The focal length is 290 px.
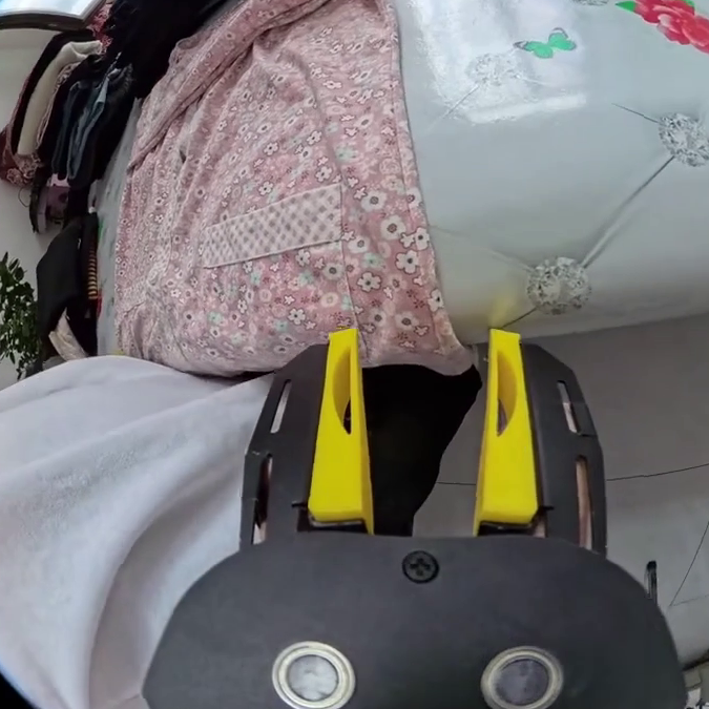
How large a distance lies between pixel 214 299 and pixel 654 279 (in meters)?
0.29

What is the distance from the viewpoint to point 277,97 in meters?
0.18

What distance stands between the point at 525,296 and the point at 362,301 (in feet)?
0.27

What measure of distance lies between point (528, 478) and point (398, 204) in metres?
0.13

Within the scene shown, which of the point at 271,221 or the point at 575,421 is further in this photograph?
the point at 271,221

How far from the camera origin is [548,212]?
0.337 feet

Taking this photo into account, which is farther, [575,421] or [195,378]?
[195,378]

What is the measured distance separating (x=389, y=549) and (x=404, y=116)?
190 millimetres

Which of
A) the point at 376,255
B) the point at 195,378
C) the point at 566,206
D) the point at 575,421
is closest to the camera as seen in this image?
the point at 575,421

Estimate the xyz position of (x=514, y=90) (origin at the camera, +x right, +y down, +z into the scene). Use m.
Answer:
(0.075, -0.136, 0.098)

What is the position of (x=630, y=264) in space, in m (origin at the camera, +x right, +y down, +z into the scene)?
(0.117, -0.039, 0.086)

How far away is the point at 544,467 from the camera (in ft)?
0.19

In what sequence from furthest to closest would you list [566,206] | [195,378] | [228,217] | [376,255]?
[195,378], [228,217], [376,255], [566,206]

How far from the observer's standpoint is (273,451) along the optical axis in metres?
0.08

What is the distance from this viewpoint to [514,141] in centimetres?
10.4

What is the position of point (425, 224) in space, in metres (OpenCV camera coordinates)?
(0.033, -0.063, 0.132)

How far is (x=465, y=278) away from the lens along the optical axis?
12.8 cm

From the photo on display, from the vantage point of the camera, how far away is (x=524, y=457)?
2.47 inches

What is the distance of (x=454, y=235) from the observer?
0.417 ft

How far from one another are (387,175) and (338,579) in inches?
6.50

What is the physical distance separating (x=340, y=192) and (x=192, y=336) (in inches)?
7.83

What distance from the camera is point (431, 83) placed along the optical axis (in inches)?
4.76

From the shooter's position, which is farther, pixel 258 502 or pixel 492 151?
pixel 492 151
